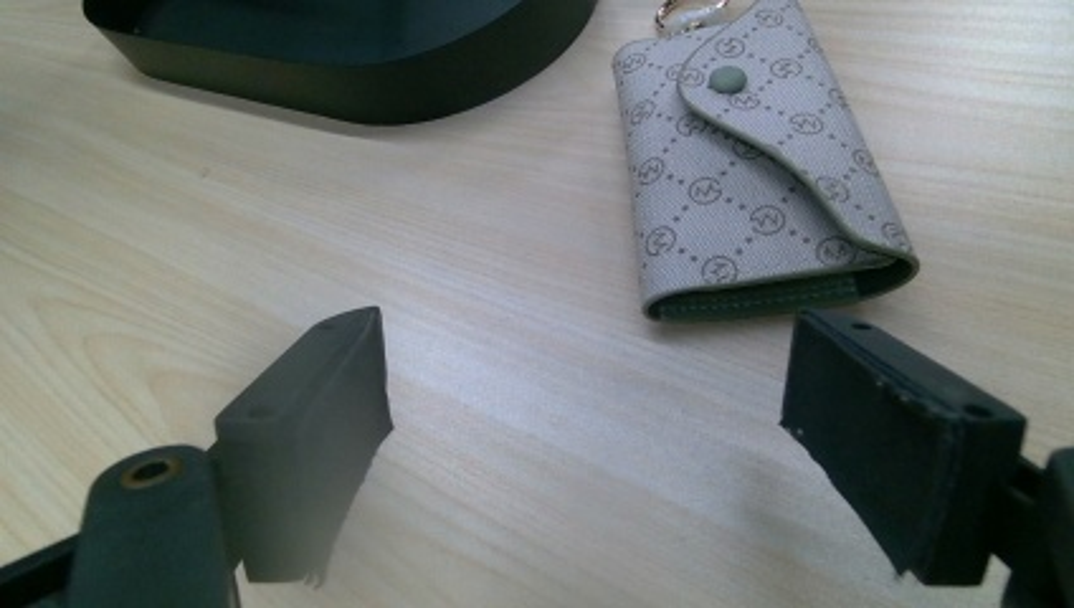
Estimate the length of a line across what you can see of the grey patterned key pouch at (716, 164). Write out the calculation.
Actual size ≈ 6.0 cm
Endpoints: (632, 177), (862, 143)
Size in the image = √((862 - 632)² + (177 - 143)²) = 232 px
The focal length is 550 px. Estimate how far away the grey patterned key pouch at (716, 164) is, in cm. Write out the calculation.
Distance from the camera = focal length × actual size / size in the image = 550 × 6.0 / 232 = 14.2 cm
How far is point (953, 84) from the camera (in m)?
0.172
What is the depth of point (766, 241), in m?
0.136
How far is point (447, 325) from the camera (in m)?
0.169
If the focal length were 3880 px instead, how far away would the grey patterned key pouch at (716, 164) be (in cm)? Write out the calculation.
Distance from the camera = focal length × actual size / size in the image = 3880 × 6.0 / 232 = 100.3 cm
